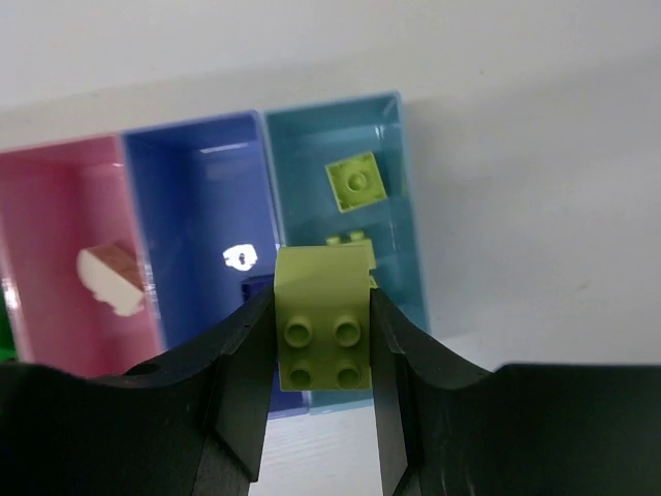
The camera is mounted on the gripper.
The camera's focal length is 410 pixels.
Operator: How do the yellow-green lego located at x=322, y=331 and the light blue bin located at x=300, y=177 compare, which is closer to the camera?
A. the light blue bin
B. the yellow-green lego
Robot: B
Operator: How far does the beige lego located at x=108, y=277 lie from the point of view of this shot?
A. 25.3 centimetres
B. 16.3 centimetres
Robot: A
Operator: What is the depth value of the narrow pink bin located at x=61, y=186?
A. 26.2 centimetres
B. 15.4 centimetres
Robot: A
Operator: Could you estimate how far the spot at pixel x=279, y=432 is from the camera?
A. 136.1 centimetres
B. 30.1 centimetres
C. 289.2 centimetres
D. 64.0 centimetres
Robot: B
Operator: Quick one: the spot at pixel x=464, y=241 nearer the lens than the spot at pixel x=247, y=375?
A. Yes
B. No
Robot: B
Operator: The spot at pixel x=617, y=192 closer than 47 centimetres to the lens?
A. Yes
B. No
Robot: A
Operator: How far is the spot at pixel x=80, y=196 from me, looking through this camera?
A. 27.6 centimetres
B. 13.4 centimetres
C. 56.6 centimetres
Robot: A
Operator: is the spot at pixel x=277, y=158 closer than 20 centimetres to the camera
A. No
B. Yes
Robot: A
